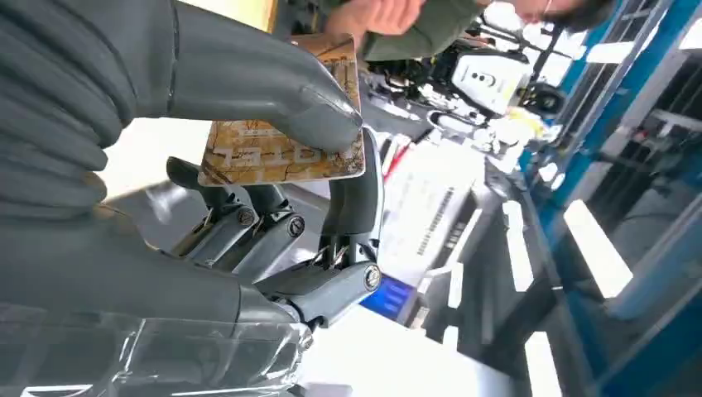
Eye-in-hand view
Which lies at a shorter distance from the camera: the surface at (148, 155) or the surface at (684, 370)? The surface at (148, 155), it seems.
Estimate the camera's range to the surface at (586, 380). The depth is 210cm.
Of the surface at (579, 179) and the surface at (473, 63), is the latter farther from the camera? no
Give an estimate of the distance between the surface at (148, 155) and the surface at (483, 45). It comes to 193cm.
Can you tell how far the surface at (286, 21) is from the camera? The depth is 207cm.
